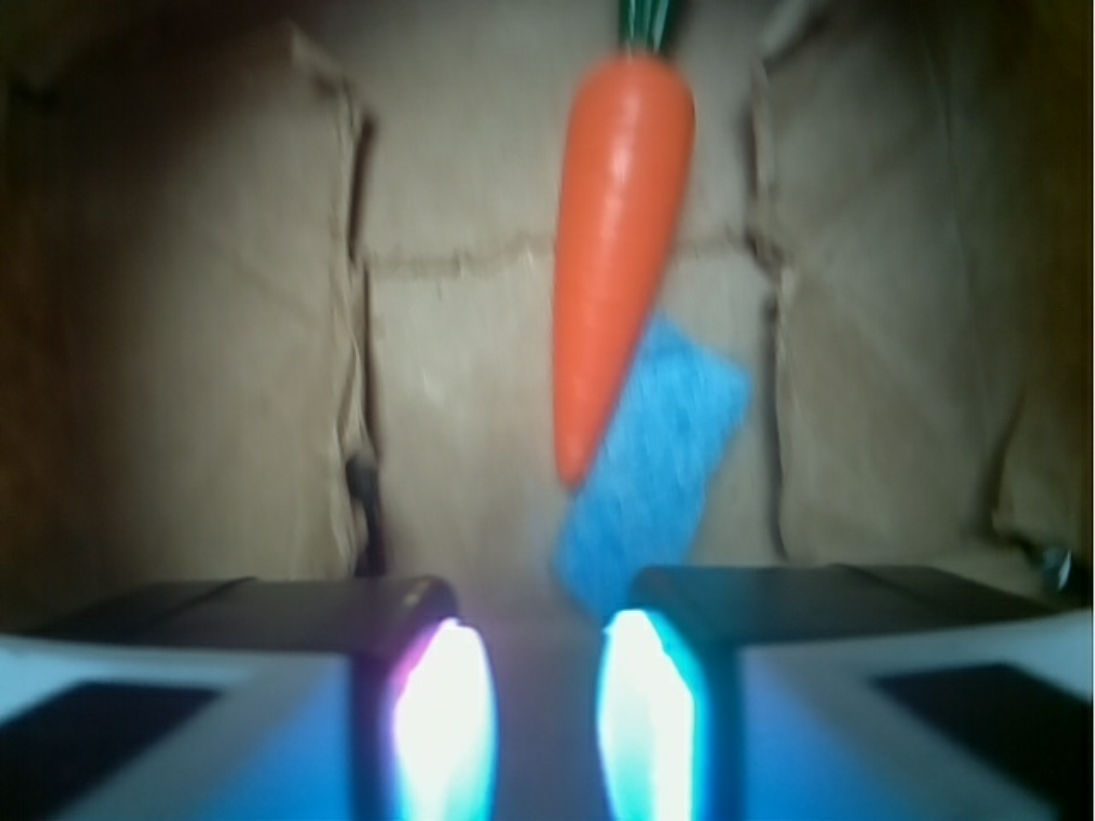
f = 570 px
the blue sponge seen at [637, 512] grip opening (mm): 26
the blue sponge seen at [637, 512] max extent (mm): 64
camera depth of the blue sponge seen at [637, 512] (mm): 127
